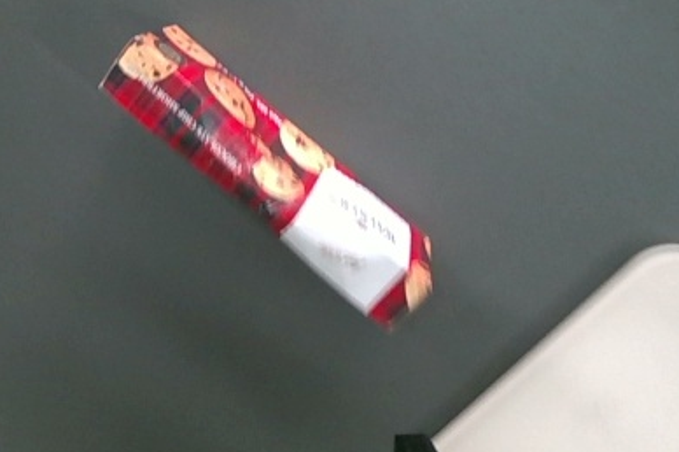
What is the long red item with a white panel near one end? It is a box of chocolate chip cookies.
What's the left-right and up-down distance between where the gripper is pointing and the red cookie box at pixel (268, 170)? 3.1 cm to the right and 3.9 cm up
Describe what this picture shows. A red box with cookie pictures and a white panel lies on a dark grey surface, with part of a pale, round-cornered object at the lower right.
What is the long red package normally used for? It is used to hold cookies that people eat as a snack.
